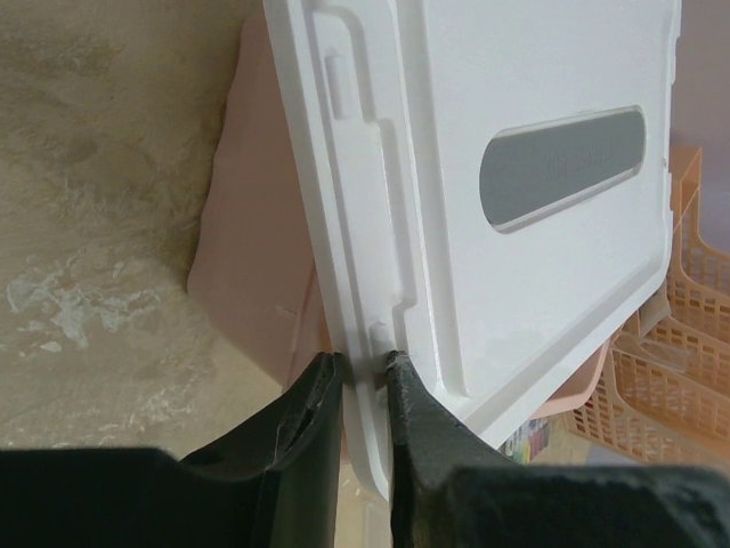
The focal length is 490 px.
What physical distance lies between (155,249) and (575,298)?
8.54 inches

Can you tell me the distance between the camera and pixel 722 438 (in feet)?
2.113

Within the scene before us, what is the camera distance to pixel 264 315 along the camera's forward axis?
220mm

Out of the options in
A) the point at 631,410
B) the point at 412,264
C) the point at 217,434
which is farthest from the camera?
the point at 631,410

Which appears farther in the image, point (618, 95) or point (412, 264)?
point (618, 95)

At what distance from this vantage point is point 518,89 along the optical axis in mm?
184

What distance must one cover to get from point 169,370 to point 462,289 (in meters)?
0.187

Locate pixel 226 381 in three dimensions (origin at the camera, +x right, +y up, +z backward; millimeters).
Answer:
(-86, -67, -310)

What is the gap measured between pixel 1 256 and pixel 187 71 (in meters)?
0.121

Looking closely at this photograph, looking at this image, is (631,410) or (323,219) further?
(631,410)

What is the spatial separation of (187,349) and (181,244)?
6.2 centimetres

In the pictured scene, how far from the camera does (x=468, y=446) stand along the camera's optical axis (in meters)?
0.079

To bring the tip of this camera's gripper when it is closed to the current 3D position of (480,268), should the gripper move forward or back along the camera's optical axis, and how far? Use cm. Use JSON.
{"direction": "forward", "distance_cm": 3.4}

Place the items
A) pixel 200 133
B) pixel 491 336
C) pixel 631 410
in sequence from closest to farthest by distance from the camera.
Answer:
pixel 491 336, pixel 200 133, pixel 631 410

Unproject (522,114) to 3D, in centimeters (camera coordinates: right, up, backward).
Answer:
(6.2, 6.2, -18.9)

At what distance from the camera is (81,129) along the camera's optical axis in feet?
0.746

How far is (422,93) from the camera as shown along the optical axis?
0.150 m

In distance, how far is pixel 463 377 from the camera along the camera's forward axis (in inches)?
7.23

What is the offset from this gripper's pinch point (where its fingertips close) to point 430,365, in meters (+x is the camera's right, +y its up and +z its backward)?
(0.022, -0.005, -0.019)

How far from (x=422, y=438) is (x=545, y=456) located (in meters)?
0.733

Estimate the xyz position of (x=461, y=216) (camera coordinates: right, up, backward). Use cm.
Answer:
(3.4, 2.0, -17.0)

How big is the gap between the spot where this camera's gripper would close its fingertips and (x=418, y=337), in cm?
2.1

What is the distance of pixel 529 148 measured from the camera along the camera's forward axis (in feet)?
0.642

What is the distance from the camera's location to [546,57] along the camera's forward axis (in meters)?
0.194

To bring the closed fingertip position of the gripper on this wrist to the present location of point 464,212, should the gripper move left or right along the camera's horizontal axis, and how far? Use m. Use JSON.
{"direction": "right", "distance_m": 0.035}

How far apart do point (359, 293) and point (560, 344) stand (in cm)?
13.6
